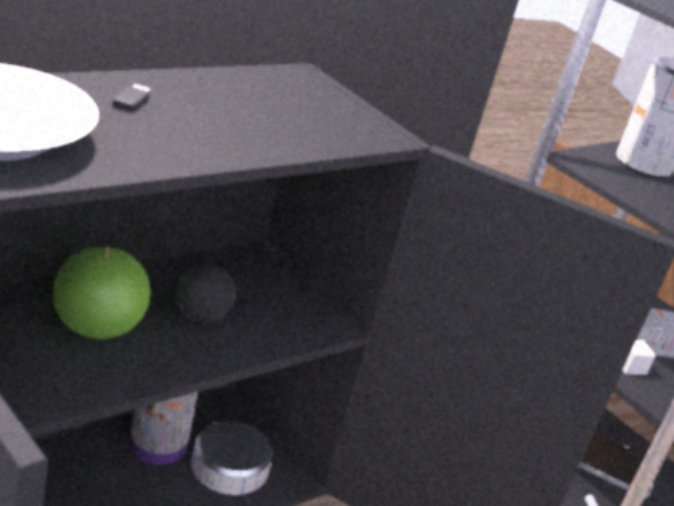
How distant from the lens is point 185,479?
1034mm

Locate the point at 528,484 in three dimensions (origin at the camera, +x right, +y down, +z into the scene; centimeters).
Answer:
(19.0, 22.9, 95.1)

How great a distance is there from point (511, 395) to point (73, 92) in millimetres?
491

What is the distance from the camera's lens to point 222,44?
1.33 meters

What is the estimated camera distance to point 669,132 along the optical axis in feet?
3.38

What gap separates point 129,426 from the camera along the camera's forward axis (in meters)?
1.08

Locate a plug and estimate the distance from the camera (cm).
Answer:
(130, 98), 78.9 cm

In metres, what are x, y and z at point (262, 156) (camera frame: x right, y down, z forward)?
(-0.060, -0.078, 0.769)

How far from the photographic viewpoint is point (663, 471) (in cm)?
123.3

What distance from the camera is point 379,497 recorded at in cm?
104.1

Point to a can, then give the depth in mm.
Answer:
[231, 458], 1026 mm

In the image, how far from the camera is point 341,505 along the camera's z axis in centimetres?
106.7

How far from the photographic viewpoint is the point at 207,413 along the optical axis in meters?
1.13
